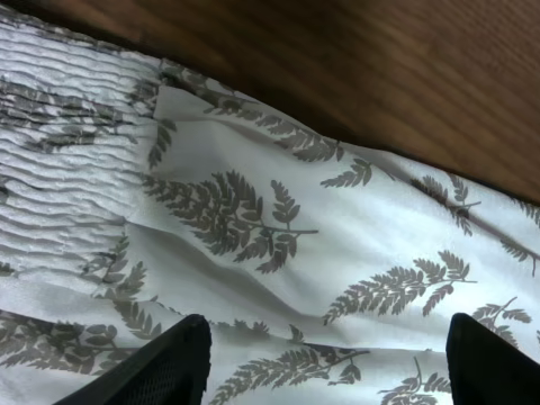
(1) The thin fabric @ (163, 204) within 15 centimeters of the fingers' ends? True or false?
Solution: True
